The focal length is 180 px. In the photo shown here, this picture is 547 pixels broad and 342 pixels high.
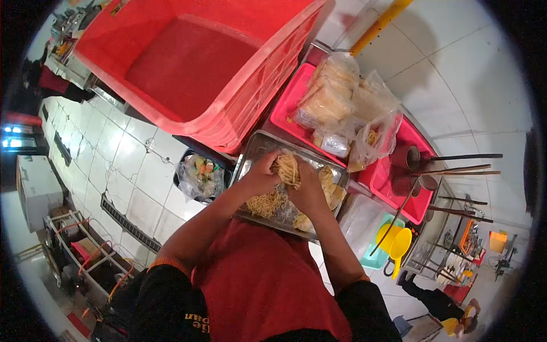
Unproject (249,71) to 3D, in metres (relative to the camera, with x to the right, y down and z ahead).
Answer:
(-0.025, -0.122, 0.189)

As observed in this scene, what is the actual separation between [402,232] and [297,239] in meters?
0.442

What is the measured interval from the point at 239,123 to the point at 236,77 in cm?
21.3

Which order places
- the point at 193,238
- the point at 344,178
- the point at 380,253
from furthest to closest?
the point at 380,253
the point at 344,178
the point at 193,238

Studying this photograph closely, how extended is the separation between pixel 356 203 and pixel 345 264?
25.7cm

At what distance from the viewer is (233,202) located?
401 mm

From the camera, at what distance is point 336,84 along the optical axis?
0.425 metres

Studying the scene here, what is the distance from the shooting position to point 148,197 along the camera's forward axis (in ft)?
4.378

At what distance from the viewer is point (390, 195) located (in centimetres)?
63.8

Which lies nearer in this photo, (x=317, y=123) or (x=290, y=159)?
(x=290, y=159)

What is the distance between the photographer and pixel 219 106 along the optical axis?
0.186m

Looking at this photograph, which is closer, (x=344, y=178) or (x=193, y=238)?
(x=193, y=238)

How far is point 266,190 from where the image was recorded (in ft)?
1.385

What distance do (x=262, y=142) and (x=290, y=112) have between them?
0.505 ft

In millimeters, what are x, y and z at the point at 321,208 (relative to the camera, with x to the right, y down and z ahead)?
(117, 83, 383)

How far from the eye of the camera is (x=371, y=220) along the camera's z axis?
1.843ft

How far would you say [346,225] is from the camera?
55.7 cm

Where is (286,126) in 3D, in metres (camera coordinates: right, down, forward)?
(0.057, -0.155, 0.581)

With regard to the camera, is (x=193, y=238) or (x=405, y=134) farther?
(x=405, y=134)

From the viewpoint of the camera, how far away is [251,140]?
54.7cm

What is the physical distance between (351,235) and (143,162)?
1.687 metres

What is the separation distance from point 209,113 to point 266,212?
0.444m

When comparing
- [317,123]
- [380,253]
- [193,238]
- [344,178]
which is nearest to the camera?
[193,238]
